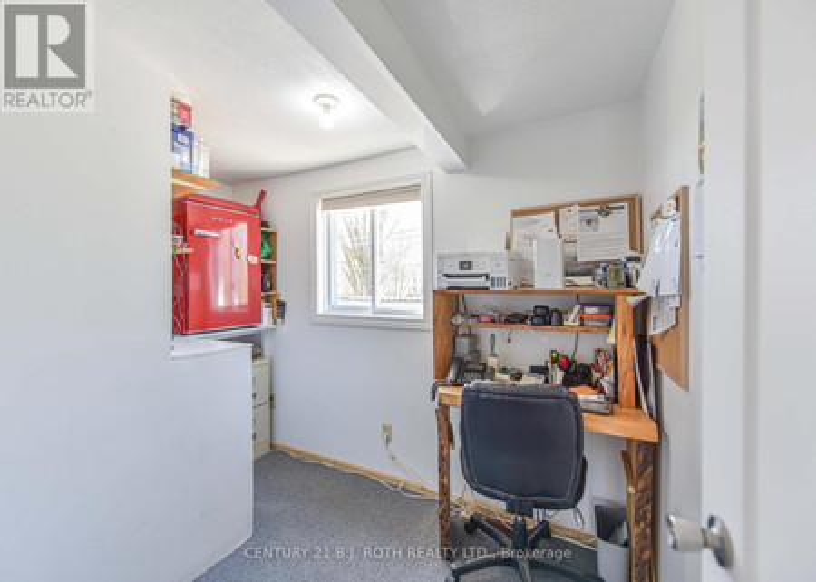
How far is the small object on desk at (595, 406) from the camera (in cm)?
154.6
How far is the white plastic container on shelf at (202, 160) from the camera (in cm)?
169.6
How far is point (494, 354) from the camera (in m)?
2.033
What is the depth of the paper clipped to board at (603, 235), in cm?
180.8
